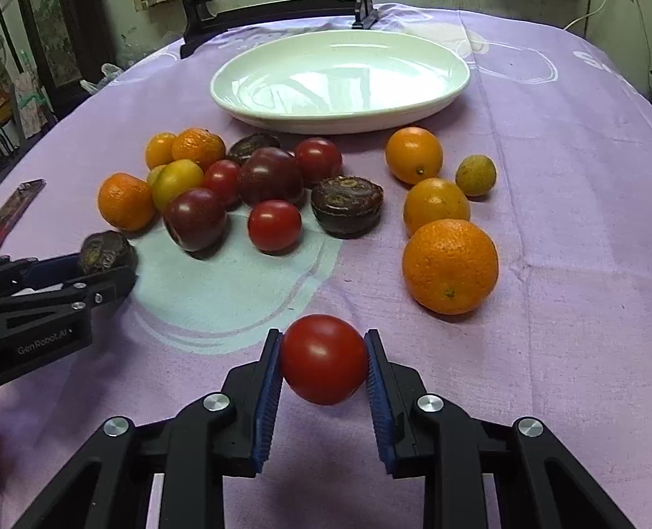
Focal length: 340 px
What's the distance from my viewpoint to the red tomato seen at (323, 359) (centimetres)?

Approximately 10.1 centimetres.

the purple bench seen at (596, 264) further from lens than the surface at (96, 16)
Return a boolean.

false

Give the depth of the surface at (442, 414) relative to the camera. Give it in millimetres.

I'd say 72 millimetres.

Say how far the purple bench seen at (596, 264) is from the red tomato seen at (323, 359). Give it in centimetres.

Straight line: 16.9 centimetres.

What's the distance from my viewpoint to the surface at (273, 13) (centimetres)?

Maybe 48.8 centimetres.

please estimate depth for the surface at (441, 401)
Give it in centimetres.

Approximately 7.6 centimetres.

